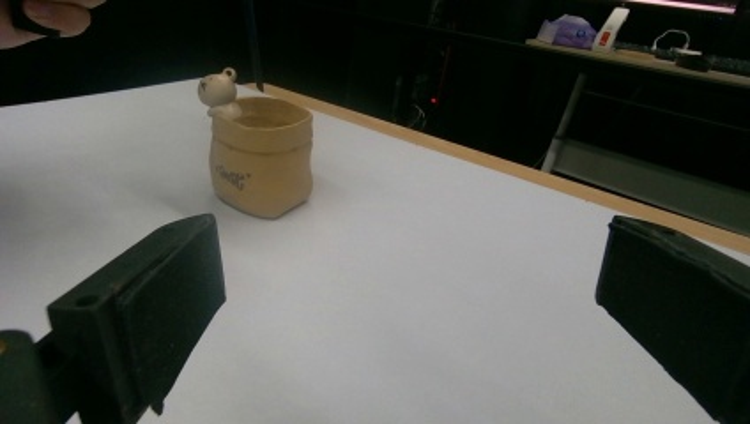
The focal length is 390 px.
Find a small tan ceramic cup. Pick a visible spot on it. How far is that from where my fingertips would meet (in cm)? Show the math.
Where the fingertips would meet: at (404, 234), depth ≈ 11.2 cm
Small tan ceramic cup: at (260, 142), depth ≈ 27.2 cm
Forward = object depth - fingertip depth = 27.2 - 11.2 = 16.0 cm
Right of the fingertips ≈ -8.9 cm
Down from the fingertips ≈ -5.6 cm
Distance = √(forward² + right² + down²) = √(16.0² + (-8.9)² + (-5.6)²) = 19.1 cm
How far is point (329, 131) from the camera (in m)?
0.487
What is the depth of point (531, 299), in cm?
26.0
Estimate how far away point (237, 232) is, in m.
0.290
